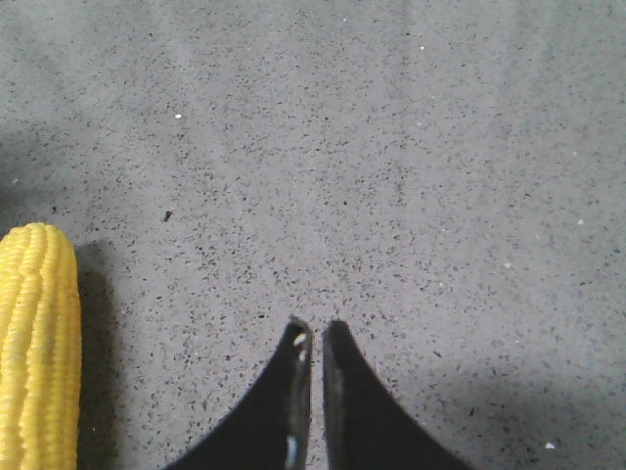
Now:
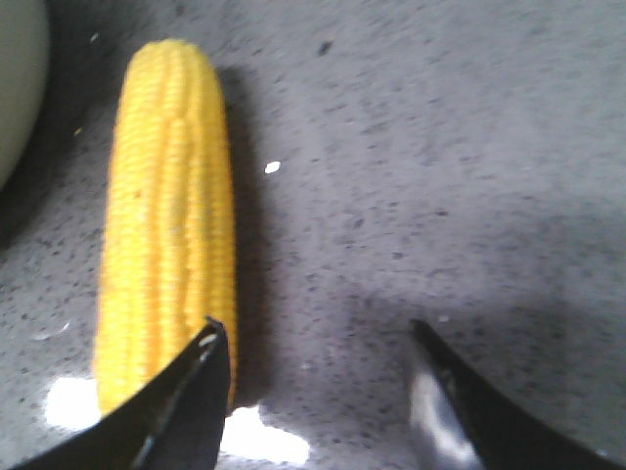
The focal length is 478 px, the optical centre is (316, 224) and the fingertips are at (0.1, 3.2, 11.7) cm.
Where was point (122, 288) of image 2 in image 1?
out of view
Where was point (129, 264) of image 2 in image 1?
out of view
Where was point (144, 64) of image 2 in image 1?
[8, 241]
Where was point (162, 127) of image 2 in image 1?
[16, 283]
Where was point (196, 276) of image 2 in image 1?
[31, 393]
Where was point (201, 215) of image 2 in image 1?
[41, 345]
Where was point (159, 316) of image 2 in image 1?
out of view
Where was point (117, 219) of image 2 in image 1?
out of view
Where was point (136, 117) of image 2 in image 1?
out of view
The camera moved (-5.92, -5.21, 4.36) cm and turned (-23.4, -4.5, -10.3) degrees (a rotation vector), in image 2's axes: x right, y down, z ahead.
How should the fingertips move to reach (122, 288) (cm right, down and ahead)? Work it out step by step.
Match in image 1: out of view, so can't triangulate
Depth ≈ 15.8 cm
Right of the camera = (x - centre x) · depth / focal length = (122 - 316) · 15.8 / 478 = -6.4 cm
Down from the camera = (y - centre y) · depth / focal length = (288 - 224) · 15.8 / 478 = 2.1 cm
Offset = (right, down, depth) - fingertips = (-6.4, 2.1, 15.8) - (0.1, 3.2, 11.7) = (-6.5, -1.1, 4.1) cm
Between the fingers? no
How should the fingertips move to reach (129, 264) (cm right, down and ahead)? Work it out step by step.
Match in image 1: out of view, so can't triangulate
Depth ≈ 16.0 cm
Right of the camera = (x - centre x) · depth / focal length = (129 - 316) · 16.0 / 478 = -6.3 cm
Down from the camera = (y - centre y) · depth / focal length = (264 - 224) · 16.0 / 478 = 1.3 cm
Offset = (right, down, depth) - fingertips = (-6.3, 1.3, 16.0) - (0.1, 3.2, 11.7) = (-6.4, -1.9, 4.3) cm
Between the fingers? no
